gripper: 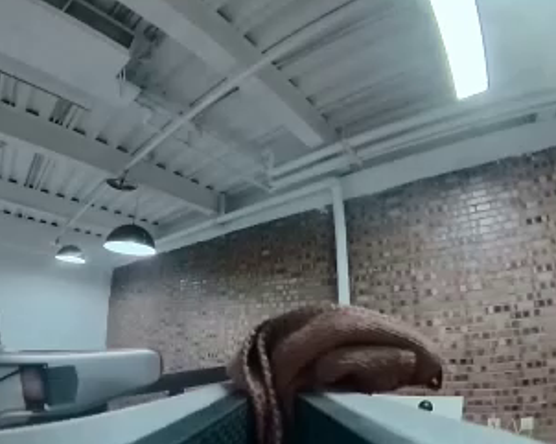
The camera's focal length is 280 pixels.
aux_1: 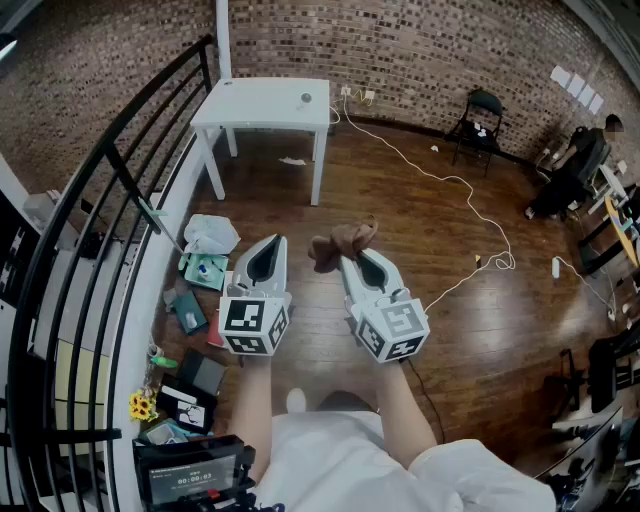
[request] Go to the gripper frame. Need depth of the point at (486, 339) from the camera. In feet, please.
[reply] around 5.2 feet
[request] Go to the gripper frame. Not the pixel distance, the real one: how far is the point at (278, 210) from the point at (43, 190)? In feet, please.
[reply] around 11.5 feet
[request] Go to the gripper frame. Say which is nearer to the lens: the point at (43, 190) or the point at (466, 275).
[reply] the point at (466, 275)
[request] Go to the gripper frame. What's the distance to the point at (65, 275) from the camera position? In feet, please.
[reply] around 15.1 feet
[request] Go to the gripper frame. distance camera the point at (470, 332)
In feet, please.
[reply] around 5.5 feet
